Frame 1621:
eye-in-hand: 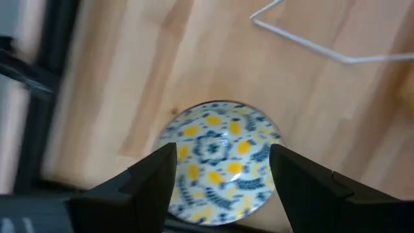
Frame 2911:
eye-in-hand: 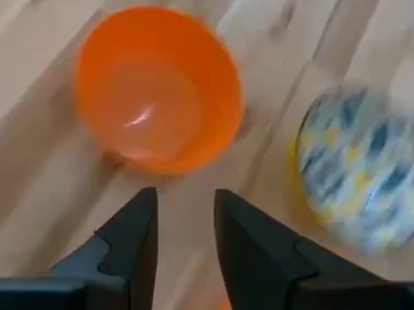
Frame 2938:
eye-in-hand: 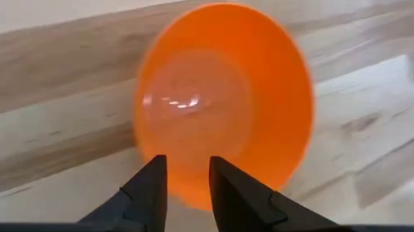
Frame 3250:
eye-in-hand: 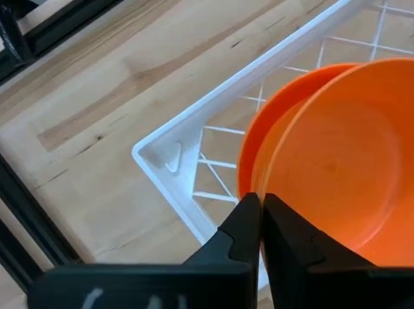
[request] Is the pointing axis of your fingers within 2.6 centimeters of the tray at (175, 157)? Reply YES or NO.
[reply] NO
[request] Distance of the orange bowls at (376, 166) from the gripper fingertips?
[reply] The orange bowls at (376, 166) lie roughly 8.2 centimeters from the fingertips.
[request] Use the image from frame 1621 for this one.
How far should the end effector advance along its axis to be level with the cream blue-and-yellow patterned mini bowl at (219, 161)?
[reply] Moving straight along its axis, the tool tip reaches the level of the cream blue-and-yellow patterned mini bowl at (219, 161) after 10.5 centimeters.
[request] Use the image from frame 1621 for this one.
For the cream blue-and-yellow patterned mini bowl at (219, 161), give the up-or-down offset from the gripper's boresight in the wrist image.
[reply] In end-effector coordinates, the vertical delta from the gripper's pointing axis to the cream blue-and-yellow patterned mini bowl at (219, 161) is 6.8 centimeters down.
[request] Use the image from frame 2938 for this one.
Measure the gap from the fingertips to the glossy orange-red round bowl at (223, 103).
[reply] Measured at the fingertips, my distance to the glossy orange-red round bowl at (223, 103) is 10.4 centimeters.
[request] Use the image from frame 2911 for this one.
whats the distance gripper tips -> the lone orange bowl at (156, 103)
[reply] The Euclidean distance from the gripper fingertips to the lone orange bowl at (156, 103) is 18.5 centimeters.
